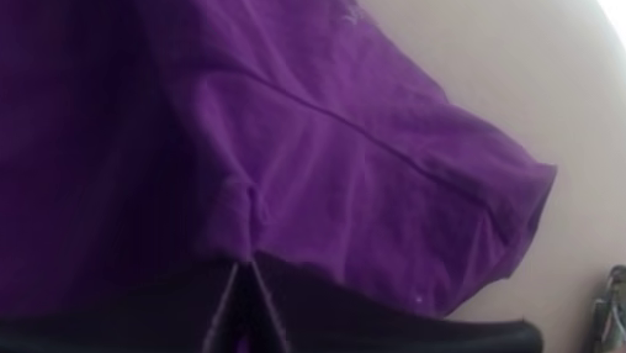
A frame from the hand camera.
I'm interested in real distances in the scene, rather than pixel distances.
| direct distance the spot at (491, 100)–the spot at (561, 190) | 8.5 centimetres |
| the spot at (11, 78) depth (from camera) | 16.0 centimetres |
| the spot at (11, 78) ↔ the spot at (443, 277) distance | 21.7 centimetres |
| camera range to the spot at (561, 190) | 26.4 centimetres |
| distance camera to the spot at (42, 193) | 15.8 centimetres |
